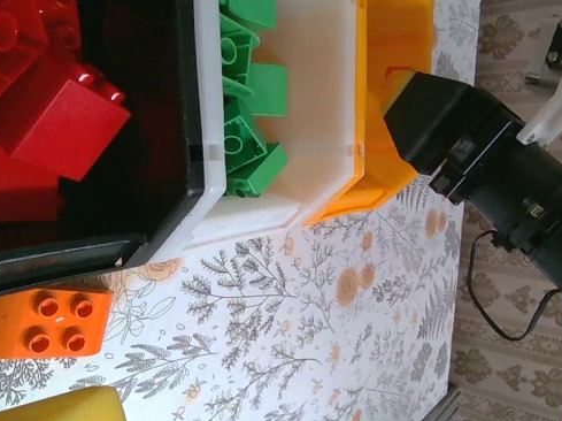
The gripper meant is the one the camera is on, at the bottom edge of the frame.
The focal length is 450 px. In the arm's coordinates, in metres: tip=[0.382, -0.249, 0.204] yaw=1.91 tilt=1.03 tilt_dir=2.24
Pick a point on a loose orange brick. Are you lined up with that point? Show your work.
Loose orange brick: pixel (36, 322)
Going straight down, the gripper lands at: (18, 297)
Offset right in the image ≈ 0.011 m
Offset up in the image ≈ -0.017 m
Image right, in the arm's axes = (cos(yaw), sin(yaw)) = (cos(1.91), sin(1.91)) = (-0.333, 0.943)
Image up, in the arm's axes = (-sin(yaw), cos(yaw)) = (-0.943, -0.333)
Move = offset right · image right + offset up · image up = 0.011 · (-0.333, 0.943) + (-0.017) · (-0.943, -0.333) = (0.012, 0.016) m
New position = tip + move = (0.382, -0.249) + (0.012, 0.016) = (0.394, -0.233) m
Distance to move = √(0.012² + 0.016²) = 0.02000 m
Lined up (within 0.02 m)? 0.02000 ≥ 0.02, so no
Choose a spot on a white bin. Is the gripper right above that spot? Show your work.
White bin: pixel (309, 78)
Going straight down, the gripper lands at: (18, 297)
Offset right in the image ≈ 0.163 m
Offset up in the image ≈ 0.102 m
Image right, in the arm's axes = (cos(yaw), sin(yaw)) = (cos(1.91), sin(1.91)) = (-0.333, 0.943)
Image up, in the arm's axes = (-sin(yaw), cos(yaw)) = (-0.943, -0.333)
Move = offset right · image right + offset up · image up = 0.163 · (-0.333, 0.943) + 0.102 · (-0.943, -0.333) = (-0.150, 0.120) m
New position = tip + move = (0.382, -0.249) + (-0.150, 0.120) = (0.232, -0.129) m
Distance to move = √((-0.150)² + 0.120²) = 0.192 m
Lined up (within 0.02 m)? 0.192 ≥ 0.02, so no
